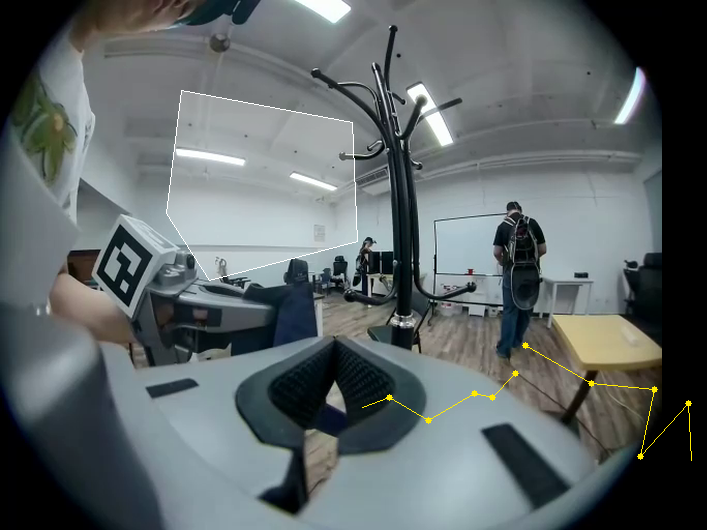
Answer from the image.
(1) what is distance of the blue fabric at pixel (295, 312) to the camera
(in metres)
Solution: 0.16 m.
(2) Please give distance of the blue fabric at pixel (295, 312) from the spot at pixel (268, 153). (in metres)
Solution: 3.86 m.
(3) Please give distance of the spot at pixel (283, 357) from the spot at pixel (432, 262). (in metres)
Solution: 3.63 m.
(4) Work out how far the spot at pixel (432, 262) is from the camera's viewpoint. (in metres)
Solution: 3.01 m.
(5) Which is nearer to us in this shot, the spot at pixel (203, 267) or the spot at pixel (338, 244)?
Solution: The spot at pixel (203, 267).
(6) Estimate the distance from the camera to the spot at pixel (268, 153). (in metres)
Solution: 2.85 m.
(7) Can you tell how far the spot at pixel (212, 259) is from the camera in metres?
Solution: 3.15 m.
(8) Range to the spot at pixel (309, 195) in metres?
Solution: 4.74 m.
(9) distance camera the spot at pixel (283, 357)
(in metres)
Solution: 0.07 m.
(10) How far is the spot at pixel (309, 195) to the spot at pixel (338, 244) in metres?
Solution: 1.91 m.
